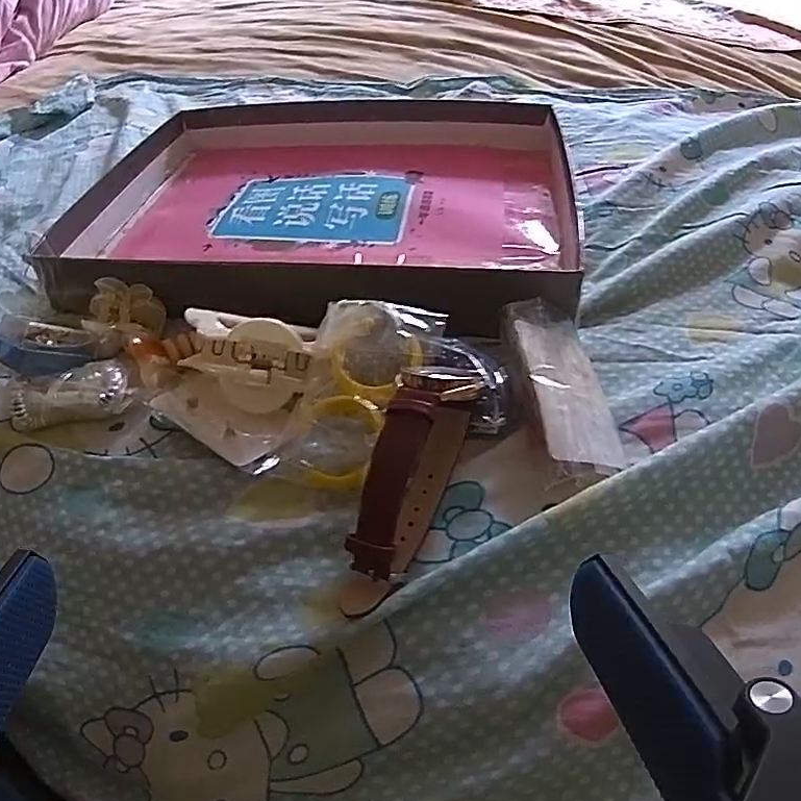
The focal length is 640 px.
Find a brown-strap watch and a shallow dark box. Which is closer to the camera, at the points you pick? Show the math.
Brown-strap watch: at (425, 424), depth ≈ 21.4 cm
Shallow dark box: at (293, 293), depth ≈ 31.2 cm
Compare the depths: 21.4 < 31.2
Answer: brown-strap watch
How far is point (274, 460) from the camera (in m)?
0.251
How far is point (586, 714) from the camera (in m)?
0.169
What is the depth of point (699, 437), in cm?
21.3
